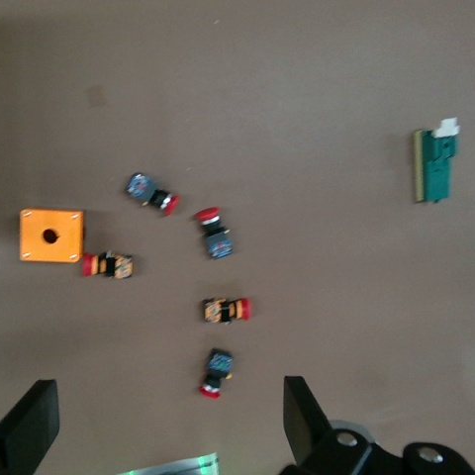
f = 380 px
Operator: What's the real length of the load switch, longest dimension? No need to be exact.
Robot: 12 centimeters
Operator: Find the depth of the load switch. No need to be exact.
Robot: 64 centimeters
